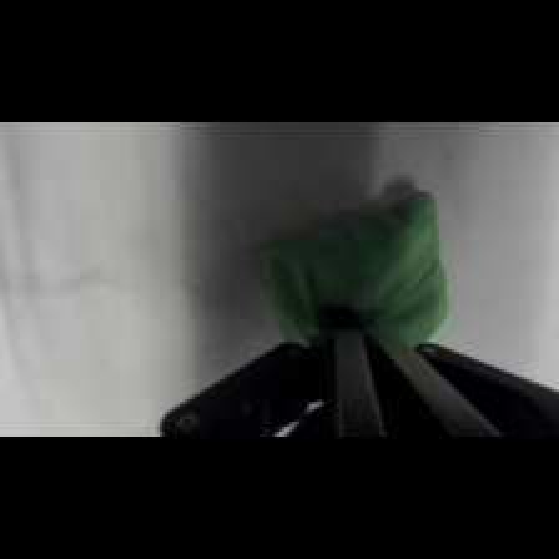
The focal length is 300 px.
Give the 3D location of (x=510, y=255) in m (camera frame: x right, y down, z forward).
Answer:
(0.147, -0.018, 0.193)

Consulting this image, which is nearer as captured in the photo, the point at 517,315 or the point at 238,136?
the point at 238,136

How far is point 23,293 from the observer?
16.3 centimetres

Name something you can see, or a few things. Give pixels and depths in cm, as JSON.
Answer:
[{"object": "light-green block", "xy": [363, 263], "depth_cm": 14.0}]

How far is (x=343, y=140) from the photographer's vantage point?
16.9 centimetres

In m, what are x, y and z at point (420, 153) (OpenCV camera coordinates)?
(0.081, -0.076, 0.176)

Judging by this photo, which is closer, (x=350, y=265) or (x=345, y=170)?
(x=350, y=265)

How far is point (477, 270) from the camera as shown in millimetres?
192

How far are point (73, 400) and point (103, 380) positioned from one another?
0.021 meters

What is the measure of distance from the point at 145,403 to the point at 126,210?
113 millimetres

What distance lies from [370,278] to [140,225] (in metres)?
0.124

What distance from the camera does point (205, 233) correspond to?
0.169 m

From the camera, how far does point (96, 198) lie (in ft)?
0.524

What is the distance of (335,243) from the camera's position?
14.7 cm

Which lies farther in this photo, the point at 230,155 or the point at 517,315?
the point at 517,315

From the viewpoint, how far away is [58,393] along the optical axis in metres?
0.175

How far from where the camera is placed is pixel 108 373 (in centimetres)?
17.6

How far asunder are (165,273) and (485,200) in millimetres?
196
